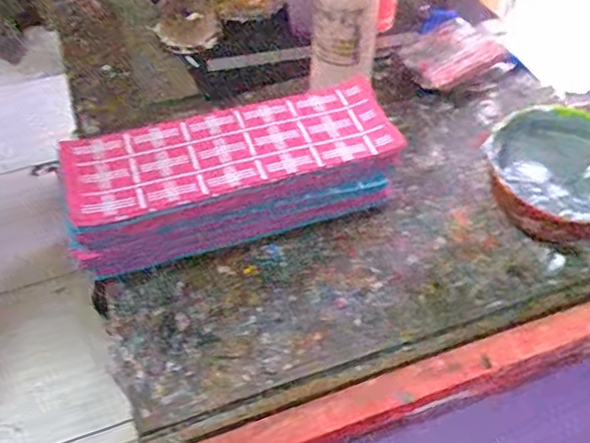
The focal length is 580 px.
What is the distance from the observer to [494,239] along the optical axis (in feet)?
2.204

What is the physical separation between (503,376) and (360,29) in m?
0.431

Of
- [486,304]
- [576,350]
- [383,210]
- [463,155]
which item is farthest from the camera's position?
[463,155]

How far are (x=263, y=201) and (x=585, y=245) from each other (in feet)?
1.196

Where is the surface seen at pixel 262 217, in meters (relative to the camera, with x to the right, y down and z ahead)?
(-0.036, -0.004, 0.646)

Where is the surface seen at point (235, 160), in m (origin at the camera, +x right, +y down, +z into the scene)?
(-0.064, -0.065, 0.626)

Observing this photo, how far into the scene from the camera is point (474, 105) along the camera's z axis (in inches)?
31.51

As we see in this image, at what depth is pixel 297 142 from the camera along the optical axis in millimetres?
651

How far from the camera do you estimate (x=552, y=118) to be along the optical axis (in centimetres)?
68.2

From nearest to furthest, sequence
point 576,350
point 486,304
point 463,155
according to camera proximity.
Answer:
point 576,350
point 486,304
point 463,155

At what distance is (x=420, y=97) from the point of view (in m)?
0.793

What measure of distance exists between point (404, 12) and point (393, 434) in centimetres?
63.7

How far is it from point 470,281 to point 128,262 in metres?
0.370

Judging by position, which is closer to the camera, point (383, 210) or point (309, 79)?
point (383, 210)

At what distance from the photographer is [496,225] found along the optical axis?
0.685 metres

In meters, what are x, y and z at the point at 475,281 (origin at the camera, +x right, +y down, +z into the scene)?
(0.198, 0.066, 0.640)

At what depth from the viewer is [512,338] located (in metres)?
0.543

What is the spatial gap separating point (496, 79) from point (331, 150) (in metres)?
0.320

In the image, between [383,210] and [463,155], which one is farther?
[463,155]

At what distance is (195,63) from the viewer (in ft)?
3.029

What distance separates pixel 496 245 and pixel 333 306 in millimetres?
207

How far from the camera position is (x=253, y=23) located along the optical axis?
3.207ft

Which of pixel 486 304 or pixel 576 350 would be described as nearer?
pixel 576 350
